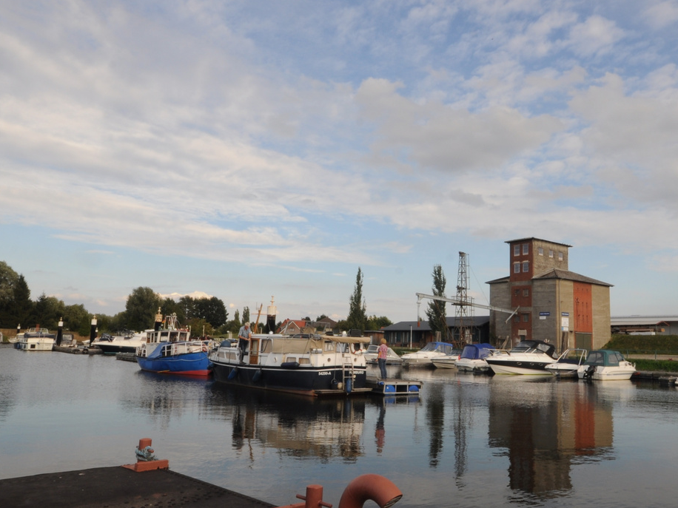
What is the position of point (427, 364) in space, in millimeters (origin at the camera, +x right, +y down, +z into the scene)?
(12101, 14970, 75074)

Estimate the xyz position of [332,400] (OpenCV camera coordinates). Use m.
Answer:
(-0.25, 9.96, 38.47)

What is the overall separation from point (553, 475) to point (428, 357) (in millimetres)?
57755

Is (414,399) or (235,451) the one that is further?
(414,399)

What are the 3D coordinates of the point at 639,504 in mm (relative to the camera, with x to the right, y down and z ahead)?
(7531, 6295, 13528)

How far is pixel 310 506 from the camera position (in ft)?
26.4

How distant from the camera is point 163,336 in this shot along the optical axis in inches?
2927

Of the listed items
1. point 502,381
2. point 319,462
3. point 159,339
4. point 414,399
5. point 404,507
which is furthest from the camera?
point 159,339

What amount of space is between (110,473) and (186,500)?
101 inches

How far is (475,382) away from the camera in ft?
169

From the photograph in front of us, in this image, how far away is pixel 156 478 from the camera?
430 inches

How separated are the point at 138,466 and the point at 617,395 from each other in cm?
3845

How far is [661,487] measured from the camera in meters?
15.2

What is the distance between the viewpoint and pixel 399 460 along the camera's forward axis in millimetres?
19244

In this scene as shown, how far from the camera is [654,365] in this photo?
194ft

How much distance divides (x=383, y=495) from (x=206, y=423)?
73.6 ft

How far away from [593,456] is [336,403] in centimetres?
2013

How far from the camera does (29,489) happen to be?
1002 cm

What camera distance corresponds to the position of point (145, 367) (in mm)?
63001

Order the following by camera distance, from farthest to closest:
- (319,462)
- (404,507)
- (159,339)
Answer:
(159,339) > (319,462) > (404,507)

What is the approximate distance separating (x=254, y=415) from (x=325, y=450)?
32.8 ft

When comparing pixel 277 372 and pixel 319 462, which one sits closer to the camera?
pixel 319 462

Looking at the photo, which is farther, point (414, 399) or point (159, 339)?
point (159, 339)
